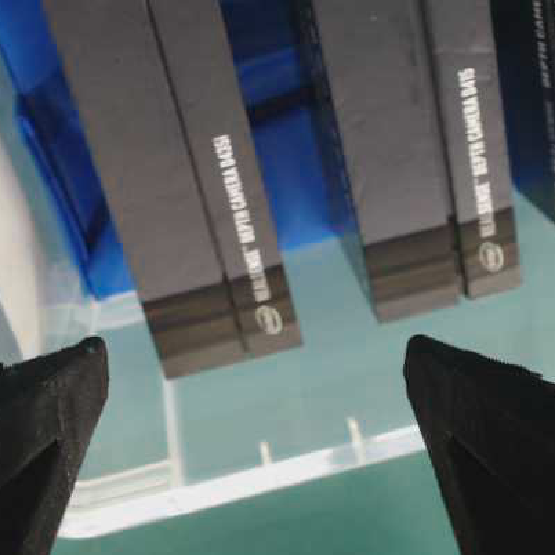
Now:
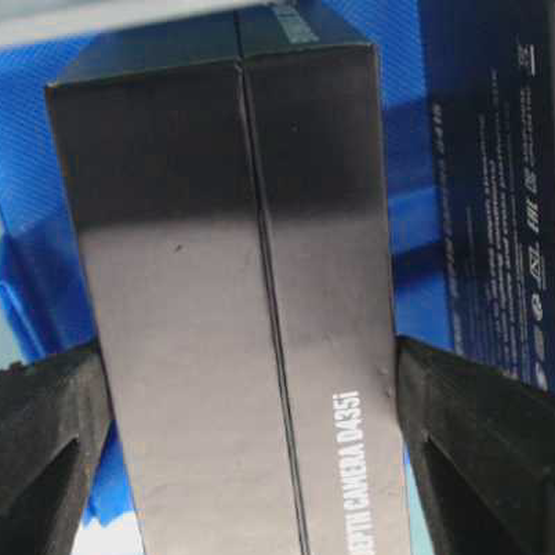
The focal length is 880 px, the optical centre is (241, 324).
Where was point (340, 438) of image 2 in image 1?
[222, 165]
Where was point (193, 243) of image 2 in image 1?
[131, 42]
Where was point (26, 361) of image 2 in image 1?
[38, 173]
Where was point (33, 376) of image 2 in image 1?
on the gripper
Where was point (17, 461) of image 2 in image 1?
on the gripper
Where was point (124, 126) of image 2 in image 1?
out of view
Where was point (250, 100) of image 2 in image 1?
out of view
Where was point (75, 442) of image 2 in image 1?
on the gripper
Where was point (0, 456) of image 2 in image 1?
on the gripper
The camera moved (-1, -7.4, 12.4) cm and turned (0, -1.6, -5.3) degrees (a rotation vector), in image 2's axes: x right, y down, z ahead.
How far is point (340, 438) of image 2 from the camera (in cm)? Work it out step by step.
In image 1: (222, 165)
Lens distortion: small
Without the rotation = (222, 165) rotated by (0, 1.6, 5.3) degrees = (261, 165)
Shift in y = 165 − 438 = -273 px
Pixels from centre = 165 − 324 = -159 px
Depth = (focal length × move down − pixels from centre × move ahead) ÷ shift = (880 × (-7.4) − (-159) × 12.4) ÷ (-273) = (-6512 − (-1971.6)) ÷ (-273) = -4540.4 ÷ (-273) = 16.6 cm
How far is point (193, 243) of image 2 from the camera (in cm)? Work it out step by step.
In image 1: (131, 42)
Lens distortion: small
Without the rotation = (131, 42) rotated by (0, 1.6, 5.3) degrees = (182, 35)
Shift in y = 35 − 243 = -208 px
Pixels from centre = 35 − 324 = -289 px
Depth = (focal length × move down − pixels from centre × move ahead) ÷ shift = (880 × (-7.4) − (-289) × 12.4) ÷ (-208) = (-6512 − (-3583.6)) ÷ (-208) = -2928.4 ÷ (-208) = 14.1 cm
